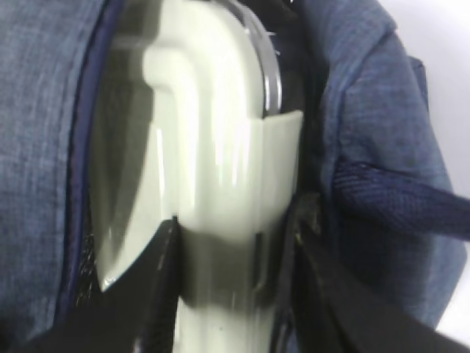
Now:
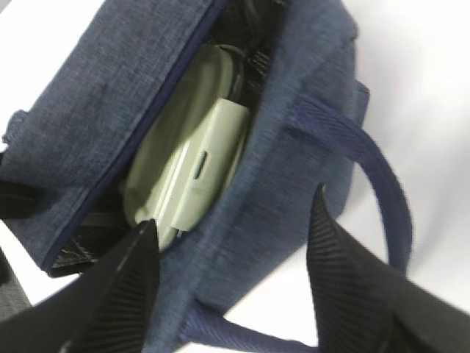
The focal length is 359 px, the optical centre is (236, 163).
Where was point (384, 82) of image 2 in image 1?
[434, 47]
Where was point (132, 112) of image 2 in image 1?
[47, 212]
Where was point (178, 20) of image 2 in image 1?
[57, 64]
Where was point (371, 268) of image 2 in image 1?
on the gripper
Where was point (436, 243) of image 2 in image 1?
out of view
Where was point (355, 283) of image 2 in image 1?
on the gripper
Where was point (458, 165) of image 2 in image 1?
out of view
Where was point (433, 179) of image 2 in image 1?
out of view
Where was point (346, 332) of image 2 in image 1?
on the gripper
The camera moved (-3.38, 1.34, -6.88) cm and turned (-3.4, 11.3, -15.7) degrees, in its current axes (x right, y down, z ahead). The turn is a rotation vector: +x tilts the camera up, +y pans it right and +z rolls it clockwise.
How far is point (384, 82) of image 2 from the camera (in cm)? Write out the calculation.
Match in image 1: (434, 47)
Lens distortion: small
Corrected for the turn = (434, 47) rotated by (3.4, -11.3, 15.7) degrees = (377, 80)
Parallax in x = 377 − 384 = -7 px, too small to triangulate
Depth ≈ 31.9 cm
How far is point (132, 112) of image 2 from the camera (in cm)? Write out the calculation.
Match in image 1: (47, 212)
Lens distortion: small
Corrected for the turn = (47, 212) rotated by (3.4, -11.3, 15.7) degrees = (-58, 125)
Parallax in x = -58 − 132 = -190 px
Pixels from centre = -58 − 236 = -294 px
Depth = (focal length × move right − pixels from centre × move ahead) ÷ parallax = (359 × (-3.38) − (-294) × (-6.88)) ÷ (-190) = (-1213.42 − 2022.72) ÷ (-190) = -3236.14 ÷ (-190) = 17.0 cm
